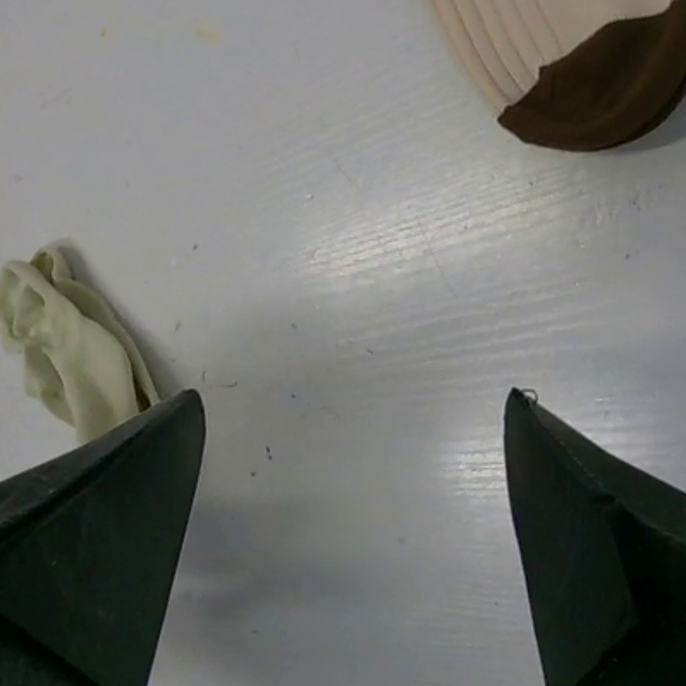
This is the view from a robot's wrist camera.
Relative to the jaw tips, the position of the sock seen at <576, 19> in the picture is higher.
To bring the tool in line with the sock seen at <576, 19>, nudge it right.
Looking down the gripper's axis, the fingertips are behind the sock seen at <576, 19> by 0.129 m.
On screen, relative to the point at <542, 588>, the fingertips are higher.
